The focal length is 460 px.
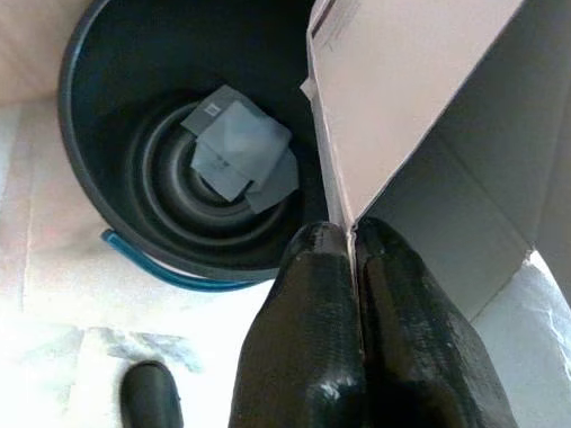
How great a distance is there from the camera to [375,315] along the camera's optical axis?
6.6 cm

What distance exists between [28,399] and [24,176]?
0.906 feet

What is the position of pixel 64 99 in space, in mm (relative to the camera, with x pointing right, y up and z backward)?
(-166, 86, -352)

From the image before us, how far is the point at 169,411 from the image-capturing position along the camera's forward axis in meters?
0.59

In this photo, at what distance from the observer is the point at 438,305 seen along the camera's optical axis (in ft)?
0.21

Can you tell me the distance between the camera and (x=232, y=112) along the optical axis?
639mm

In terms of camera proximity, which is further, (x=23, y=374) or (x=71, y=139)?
(x=23, y=374)

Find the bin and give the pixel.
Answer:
(114,69)

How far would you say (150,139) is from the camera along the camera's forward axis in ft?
2.00

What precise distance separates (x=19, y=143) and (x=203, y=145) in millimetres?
234

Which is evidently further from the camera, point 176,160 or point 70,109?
point 176,160

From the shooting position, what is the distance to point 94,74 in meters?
0.40

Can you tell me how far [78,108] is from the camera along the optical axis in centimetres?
37.9

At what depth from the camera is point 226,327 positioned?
0.63m

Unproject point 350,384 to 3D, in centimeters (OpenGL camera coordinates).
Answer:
(0.8, -2.1, -5.6)

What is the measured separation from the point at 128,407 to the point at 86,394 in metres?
0.06

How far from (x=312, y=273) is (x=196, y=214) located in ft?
1.86

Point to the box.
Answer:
[451,104]

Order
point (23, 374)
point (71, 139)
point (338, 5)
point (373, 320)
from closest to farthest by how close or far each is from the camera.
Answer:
point (373, 320) < point (338, 5) < point (71, 139) < point (23, 374)

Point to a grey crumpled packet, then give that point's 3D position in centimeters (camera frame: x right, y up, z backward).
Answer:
(240, 151), at (-6.2, 8.7, -64.1)
